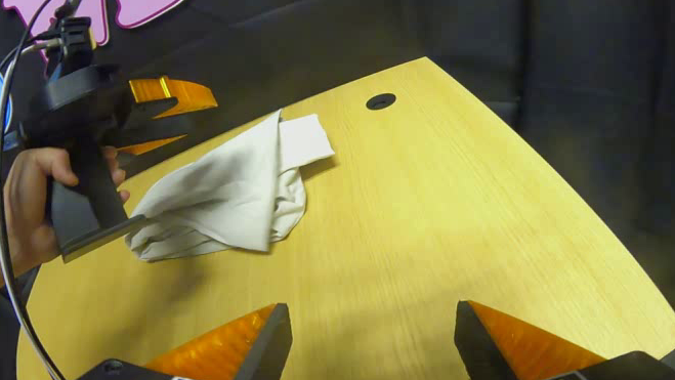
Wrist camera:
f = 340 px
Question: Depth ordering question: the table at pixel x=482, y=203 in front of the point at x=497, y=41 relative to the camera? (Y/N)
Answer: Y.

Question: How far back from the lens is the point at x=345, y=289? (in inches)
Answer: 12.3 in.

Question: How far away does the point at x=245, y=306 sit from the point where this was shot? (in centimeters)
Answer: 33.8 cm.

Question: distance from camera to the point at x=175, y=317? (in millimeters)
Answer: 356 mm.

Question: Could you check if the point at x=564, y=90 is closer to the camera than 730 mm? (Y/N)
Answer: Y.

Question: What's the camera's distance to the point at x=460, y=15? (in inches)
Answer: 21.5 in.

